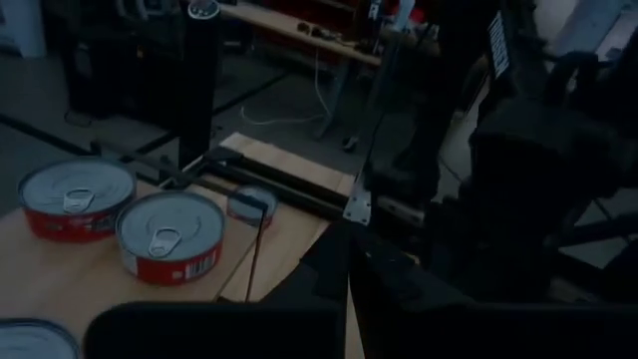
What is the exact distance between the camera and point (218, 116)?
8.732 feet

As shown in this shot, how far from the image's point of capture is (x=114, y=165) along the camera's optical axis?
1.013ft

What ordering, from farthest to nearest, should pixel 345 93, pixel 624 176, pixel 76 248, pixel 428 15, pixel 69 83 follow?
pixel 345 93 → pixel 428 15 → pixel 69 83 → pixel 76 248 → pixel 624 176

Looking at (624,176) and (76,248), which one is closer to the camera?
(624,176)

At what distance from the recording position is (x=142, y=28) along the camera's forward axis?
2613 millimetres

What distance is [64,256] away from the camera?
25.7 cm

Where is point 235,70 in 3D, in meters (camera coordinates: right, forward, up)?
(-0.972, 3.659, 1.277)

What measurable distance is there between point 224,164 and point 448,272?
21.53 inches

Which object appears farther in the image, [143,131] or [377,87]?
[377,87]

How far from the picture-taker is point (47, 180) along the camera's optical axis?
27.3 centimetres

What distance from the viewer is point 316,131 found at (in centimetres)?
288.4

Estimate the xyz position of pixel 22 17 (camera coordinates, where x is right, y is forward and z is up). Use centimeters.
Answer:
(-230.6, 247.3, 127.4)

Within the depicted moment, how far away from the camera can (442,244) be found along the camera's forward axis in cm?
19.2

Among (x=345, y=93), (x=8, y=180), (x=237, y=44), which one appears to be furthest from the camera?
(x=237, y=44)

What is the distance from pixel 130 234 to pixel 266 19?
2791mm

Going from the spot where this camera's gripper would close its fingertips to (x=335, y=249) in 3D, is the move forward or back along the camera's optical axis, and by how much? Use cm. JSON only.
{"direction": "back", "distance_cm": 2.7}

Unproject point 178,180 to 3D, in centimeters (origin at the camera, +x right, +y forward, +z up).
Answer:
(-25.3, 57.1, 0.3)

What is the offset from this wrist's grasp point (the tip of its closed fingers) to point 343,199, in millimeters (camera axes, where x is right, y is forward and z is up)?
(35, 542, -16)

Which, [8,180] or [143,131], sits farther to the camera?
[143,131]

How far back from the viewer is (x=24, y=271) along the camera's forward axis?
23.9 cm

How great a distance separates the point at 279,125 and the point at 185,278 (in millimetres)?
2624

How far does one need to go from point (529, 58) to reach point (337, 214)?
0.389m

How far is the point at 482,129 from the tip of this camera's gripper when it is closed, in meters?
0.118

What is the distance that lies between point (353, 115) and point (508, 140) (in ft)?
10.696

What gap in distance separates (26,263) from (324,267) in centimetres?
28.8

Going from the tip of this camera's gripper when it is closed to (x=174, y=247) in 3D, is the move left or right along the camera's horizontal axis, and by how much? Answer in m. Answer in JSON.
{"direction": "left", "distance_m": 0.127}

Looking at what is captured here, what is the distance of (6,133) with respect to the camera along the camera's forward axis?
72.68 inches
